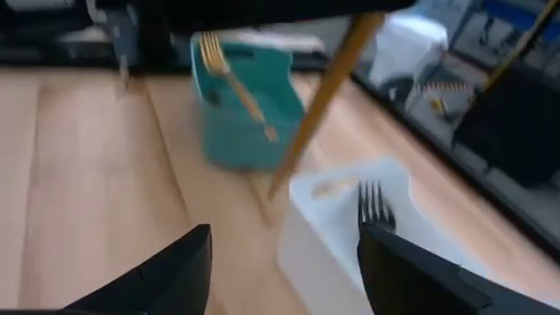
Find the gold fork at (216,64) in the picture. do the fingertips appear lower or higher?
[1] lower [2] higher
[1]
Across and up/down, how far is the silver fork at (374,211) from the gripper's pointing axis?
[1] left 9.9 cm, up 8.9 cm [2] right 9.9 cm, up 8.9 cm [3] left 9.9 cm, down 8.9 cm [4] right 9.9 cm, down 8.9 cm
[4]
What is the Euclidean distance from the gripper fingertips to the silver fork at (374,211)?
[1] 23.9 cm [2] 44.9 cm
[1]
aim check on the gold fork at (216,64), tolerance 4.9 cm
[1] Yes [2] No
[2]
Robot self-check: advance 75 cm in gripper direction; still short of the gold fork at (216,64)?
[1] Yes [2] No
[2]
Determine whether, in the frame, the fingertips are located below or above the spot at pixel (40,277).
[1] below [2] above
[2]
